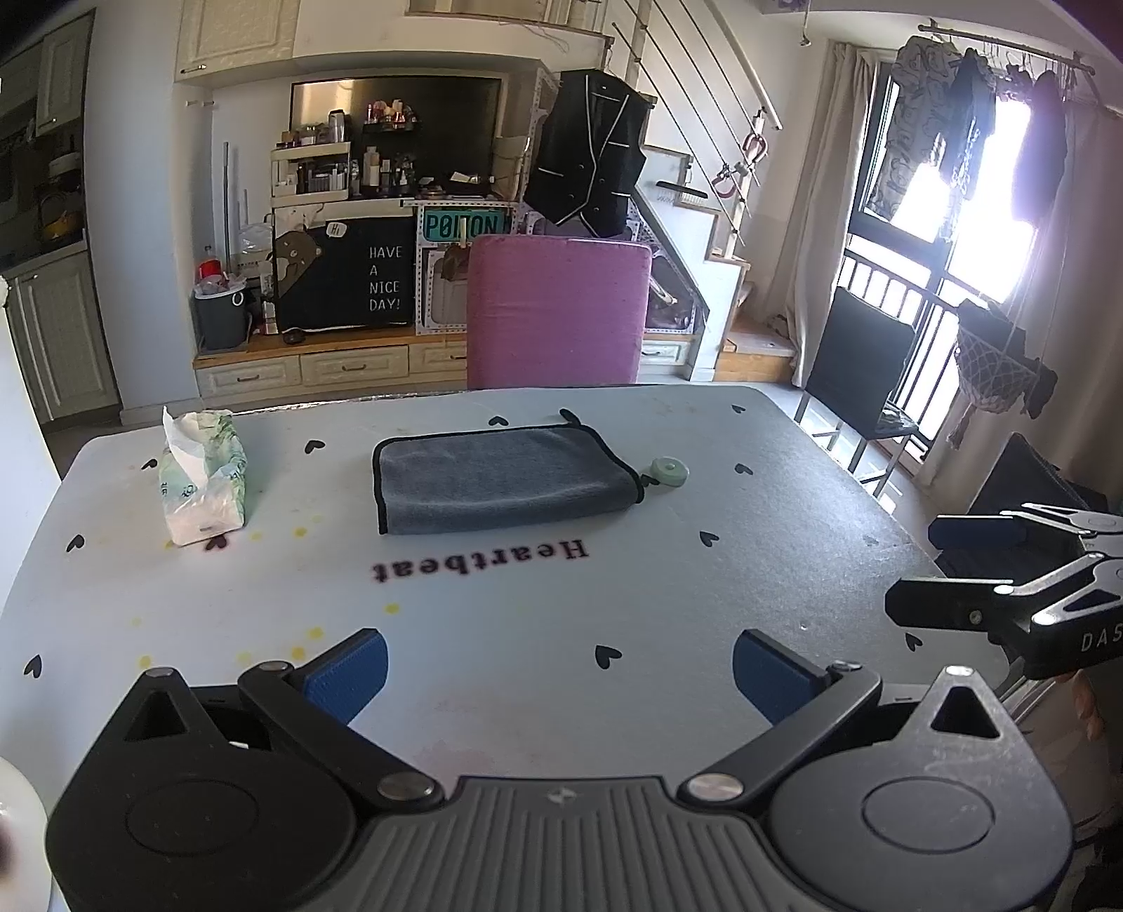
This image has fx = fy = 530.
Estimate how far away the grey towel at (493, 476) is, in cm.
65.7
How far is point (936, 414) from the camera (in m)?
2.254
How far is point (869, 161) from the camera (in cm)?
215.3
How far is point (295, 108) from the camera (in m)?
1.607
